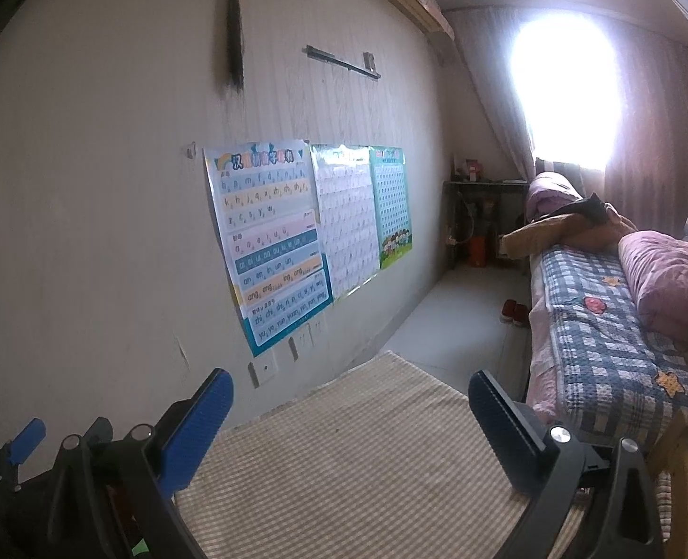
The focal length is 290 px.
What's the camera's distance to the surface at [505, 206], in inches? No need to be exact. 88 inches
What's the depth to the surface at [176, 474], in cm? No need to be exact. 6 centimeters
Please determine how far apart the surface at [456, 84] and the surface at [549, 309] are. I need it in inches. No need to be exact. 95 inches
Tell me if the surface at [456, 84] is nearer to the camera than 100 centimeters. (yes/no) no
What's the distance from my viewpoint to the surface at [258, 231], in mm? 778 millimeters
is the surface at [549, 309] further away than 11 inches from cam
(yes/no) yes
